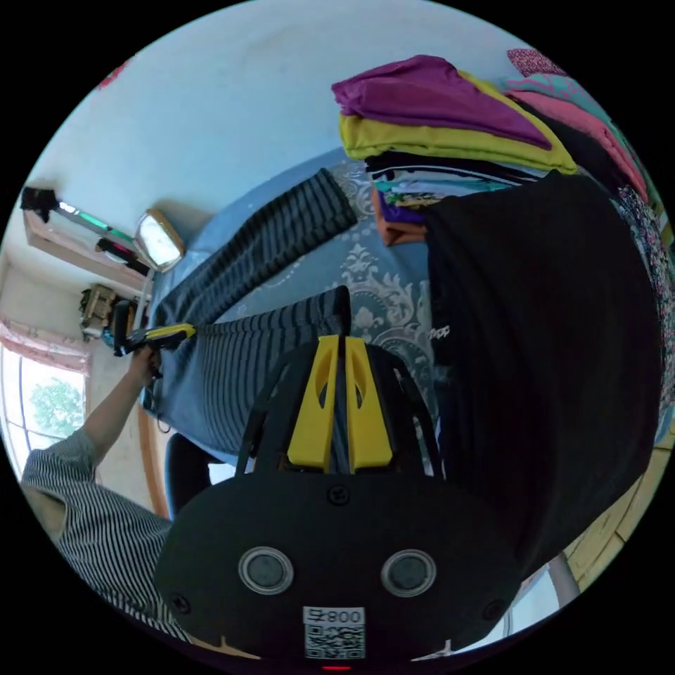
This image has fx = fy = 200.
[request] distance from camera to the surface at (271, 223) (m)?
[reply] 0.477 m.
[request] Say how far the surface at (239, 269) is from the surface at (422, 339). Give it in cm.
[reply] 50.2 cm.
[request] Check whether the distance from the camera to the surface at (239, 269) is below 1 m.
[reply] Yes.
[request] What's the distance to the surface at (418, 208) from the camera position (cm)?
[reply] 25.0 cm.
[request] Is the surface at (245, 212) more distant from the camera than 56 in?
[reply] No.
